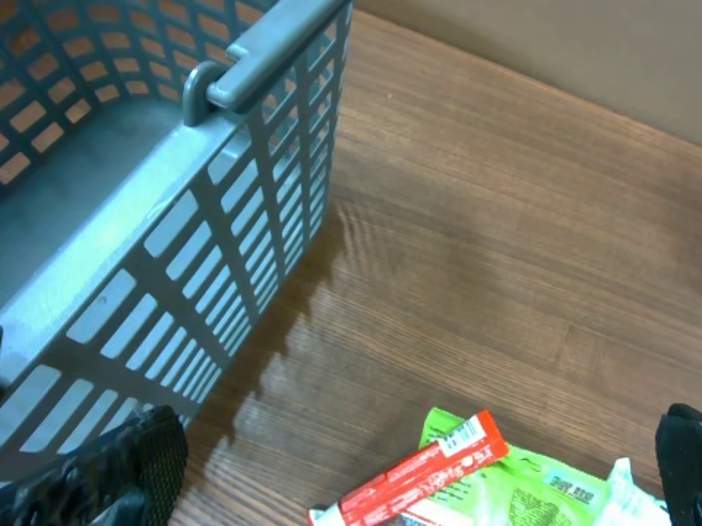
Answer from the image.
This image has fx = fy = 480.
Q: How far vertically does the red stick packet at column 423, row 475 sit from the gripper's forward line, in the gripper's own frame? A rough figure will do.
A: You need 0.21 m down.
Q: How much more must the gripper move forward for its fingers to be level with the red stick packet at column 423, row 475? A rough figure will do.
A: About 0.16 m along the axis.
